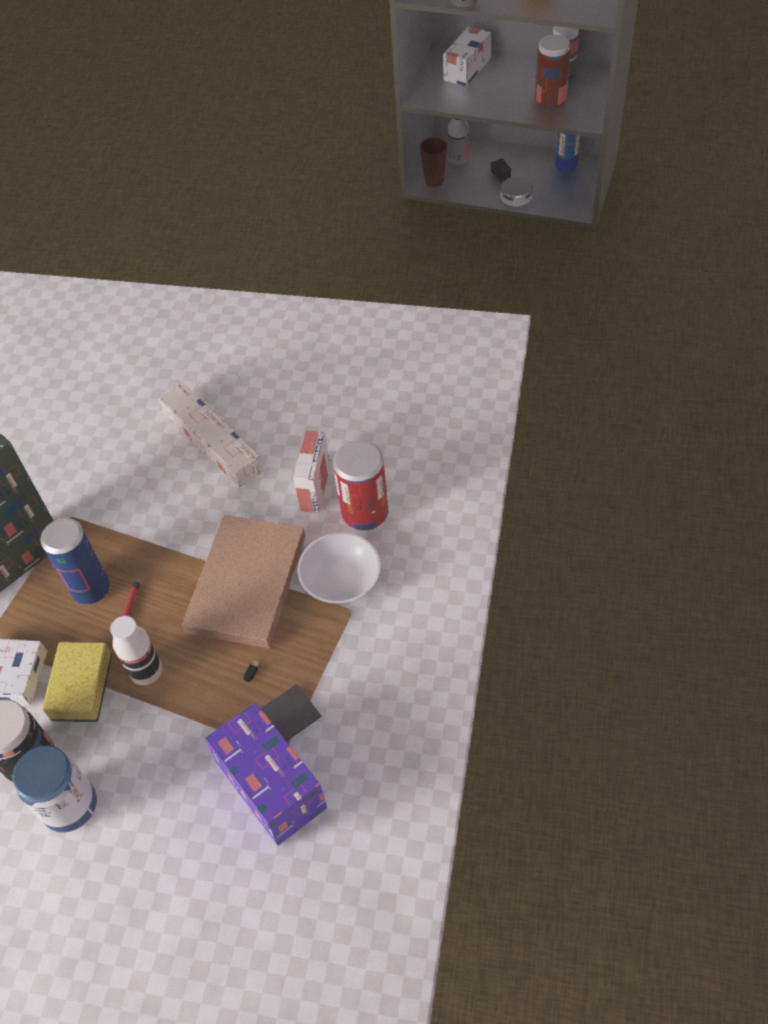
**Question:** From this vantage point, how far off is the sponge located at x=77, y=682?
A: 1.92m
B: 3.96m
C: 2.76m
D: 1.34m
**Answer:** D

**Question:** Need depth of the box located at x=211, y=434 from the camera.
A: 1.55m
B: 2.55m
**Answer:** A

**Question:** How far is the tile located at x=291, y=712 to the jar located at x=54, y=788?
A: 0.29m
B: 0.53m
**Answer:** A

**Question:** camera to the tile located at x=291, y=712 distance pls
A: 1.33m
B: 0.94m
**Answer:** A

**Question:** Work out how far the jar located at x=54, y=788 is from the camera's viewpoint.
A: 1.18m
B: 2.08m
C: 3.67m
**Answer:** A

